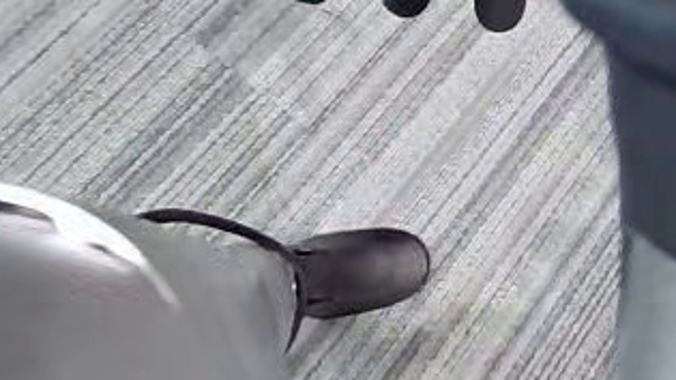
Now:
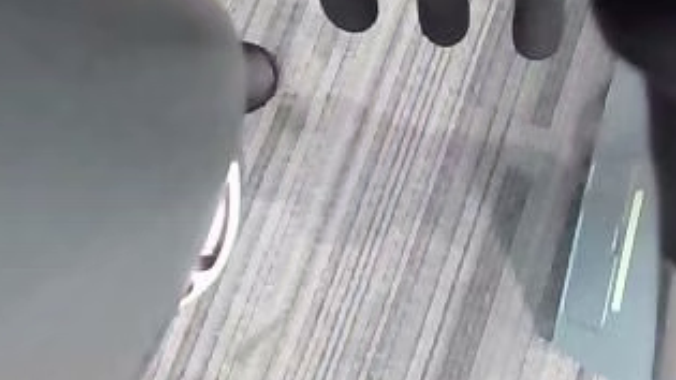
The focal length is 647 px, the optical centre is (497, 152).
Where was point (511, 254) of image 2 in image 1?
out of view
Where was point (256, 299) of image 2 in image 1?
out of view
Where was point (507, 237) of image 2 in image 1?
out of view
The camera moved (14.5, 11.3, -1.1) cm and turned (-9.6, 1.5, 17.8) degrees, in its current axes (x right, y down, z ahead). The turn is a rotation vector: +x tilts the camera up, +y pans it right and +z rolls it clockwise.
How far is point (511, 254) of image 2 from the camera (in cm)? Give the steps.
Match in image 1: out of view, so can't triangulate
Estimated depth ≈ 60.3 cm
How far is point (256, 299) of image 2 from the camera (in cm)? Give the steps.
Match in image 1: out of view, so can't triangulate
Estimated depth ≈ 54.7 cm
